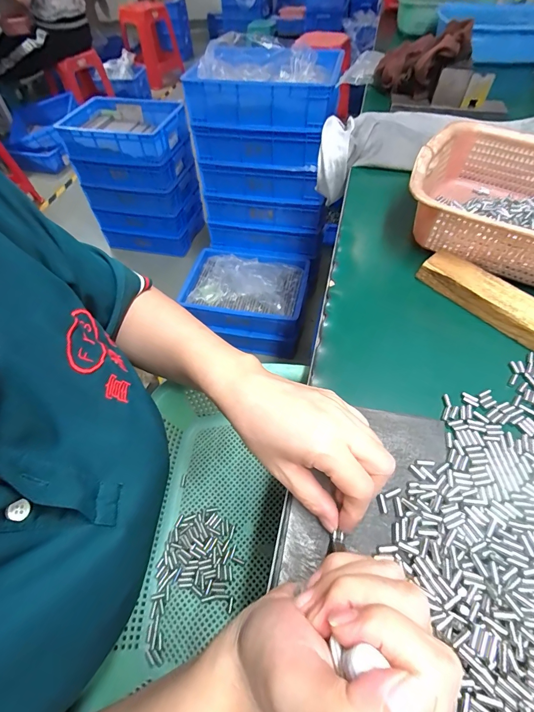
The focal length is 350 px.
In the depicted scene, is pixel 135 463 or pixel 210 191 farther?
pixel 210 191

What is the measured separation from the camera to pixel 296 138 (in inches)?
38.04

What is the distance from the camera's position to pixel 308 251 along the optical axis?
1.273 m

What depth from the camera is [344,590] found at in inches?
5.96

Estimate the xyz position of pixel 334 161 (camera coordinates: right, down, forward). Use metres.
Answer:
(0.106, -0.305, 0.556)

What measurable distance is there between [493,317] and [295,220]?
934mm

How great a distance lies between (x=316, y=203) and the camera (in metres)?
1.107

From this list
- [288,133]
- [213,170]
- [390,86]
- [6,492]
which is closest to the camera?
[6,492]

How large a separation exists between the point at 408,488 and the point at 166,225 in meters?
1.481

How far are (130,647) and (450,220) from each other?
1.665ft

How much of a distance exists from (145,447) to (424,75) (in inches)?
32.56

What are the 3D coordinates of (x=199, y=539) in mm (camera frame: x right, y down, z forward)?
(-70, 192, 369)

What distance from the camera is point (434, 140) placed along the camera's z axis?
429 mm

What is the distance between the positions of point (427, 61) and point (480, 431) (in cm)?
70.9

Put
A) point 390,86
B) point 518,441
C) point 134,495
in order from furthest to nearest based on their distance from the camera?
point 390,86
point 518,441
point 134,495

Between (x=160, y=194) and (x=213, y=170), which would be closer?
(x=213, y=170)

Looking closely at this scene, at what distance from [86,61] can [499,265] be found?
2.598 metres

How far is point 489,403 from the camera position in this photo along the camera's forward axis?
0.306 meters

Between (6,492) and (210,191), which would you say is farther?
(210,191)

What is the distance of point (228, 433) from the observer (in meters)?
0.431

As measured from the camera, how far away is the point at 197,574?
35.1 cm

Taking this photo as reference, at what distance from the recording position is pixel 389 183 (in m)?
0.563

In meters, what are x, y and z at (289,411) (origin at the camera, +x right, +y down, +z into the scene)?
(0.015, 0.037, 0.236)
